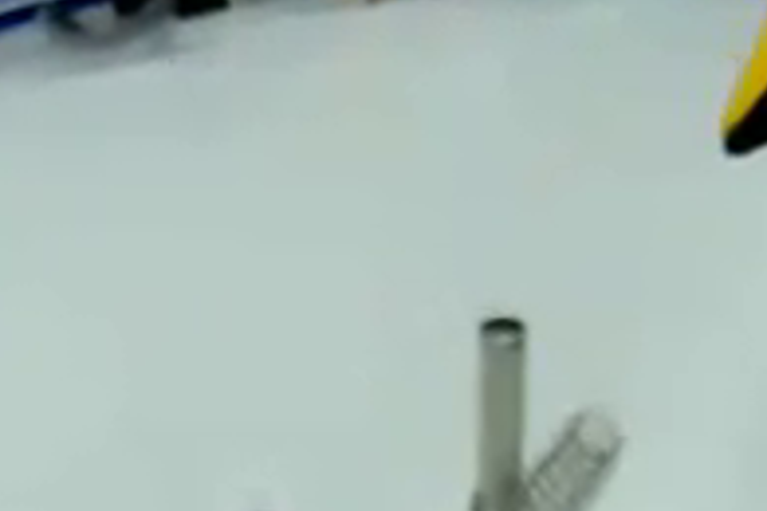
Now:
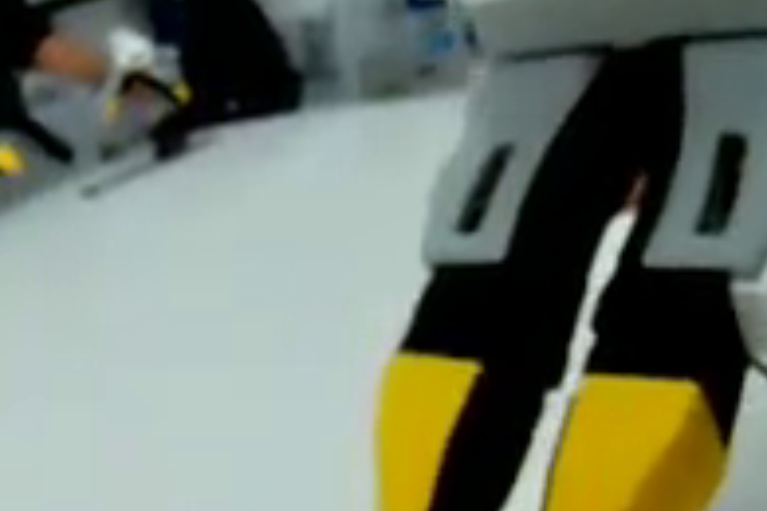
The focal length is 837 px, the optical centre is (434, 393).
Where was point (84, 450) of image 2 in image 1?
[391, 201]
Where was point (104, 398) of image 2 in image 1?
[410, 163]
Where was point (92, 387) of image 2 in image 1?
[396, 151]
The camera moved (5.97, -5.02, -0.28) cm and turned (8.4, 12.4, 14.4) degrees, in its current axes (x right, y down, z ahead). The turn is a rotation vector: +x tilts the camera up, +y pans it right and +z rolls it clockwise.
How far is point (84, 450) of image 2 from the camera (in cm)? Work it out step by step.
In image 1: (391, 201)
Lens distortion: too large to triangulate
Estimated depth ≈ 43.5 cm
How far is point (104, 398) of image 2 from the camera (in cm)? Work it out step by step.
In image 1: (410, 163)
Lens distortion: too large to triangulate
Estimated depth ≈ 49.3 cm
